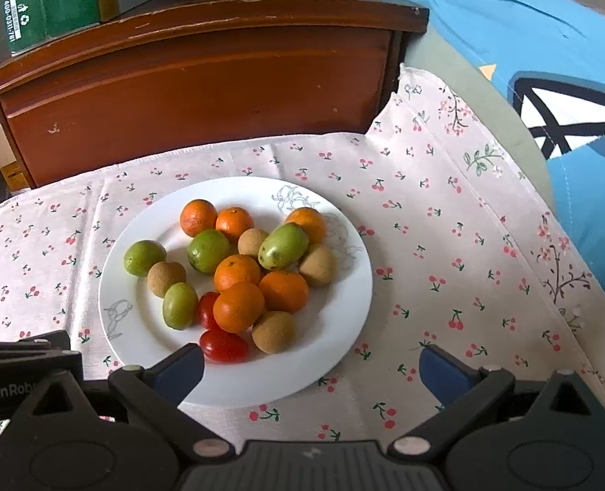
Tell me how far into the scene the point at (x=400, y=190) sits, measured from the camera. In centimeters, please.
Estimated at 32.8 cm.
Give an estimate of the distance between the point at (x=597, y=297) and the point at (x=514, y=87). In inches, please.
Roughly 6.2 in.
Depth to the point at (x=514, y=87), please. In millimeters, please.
About 194 mm.
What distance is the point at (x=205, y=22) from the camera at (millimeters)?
Close to 244 mm.
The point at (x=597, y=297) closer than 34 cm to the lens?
yes
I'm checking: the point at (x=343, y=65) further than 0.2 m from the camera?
yes
